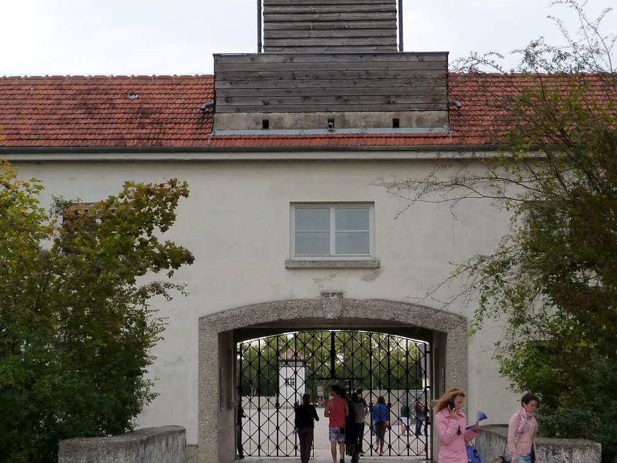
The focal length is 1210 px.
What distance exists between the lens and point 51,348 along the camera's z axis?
1497cm

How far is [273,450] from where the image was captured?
111 feet

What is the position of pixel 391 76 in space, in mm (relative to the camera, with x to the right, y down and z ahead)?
(1629, -3044, 23709)

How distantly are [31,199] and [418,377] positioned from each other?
47.9 ft

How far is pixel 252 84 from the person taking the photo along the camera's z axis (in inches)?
938

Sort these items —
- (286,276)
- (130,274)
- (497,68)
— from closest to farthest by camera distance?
1. (130,274)
2. (497,68)
3. (286,276)

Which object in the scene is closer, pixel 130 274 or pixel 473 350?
pixel 130 274

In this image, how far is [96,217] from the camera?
16535mm

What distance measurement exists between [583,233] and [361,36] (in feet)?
33.3

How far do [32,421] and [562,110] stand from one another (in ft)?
29.7

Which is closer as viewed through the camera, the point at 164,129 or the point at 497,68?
the point at 497,68

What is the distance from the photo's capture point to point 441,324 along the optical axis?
22.4 meters

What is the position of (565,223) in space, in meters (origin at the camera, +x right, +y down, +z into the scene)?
(3.75, -0.12, 17.71)

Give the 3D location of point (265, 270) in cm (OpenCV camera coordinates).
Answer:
(-80, 71, 2258)

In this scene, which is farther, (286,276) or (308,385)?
(308,385)

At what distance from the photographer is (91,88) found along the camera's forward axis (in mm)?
25445

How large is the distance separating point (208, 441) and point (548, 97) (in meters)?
8.88

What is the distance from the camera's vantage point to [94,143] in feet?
75.1

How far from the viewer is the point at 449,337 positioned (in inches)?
883

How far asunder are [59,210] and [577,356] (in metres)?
7.38

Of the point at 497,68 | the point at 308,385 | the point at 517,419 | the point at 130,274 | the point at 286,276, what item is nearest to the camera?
the point at 517,419

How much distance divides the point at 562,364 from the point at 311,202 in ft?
25.8

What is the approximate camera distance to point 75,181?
2288 cm
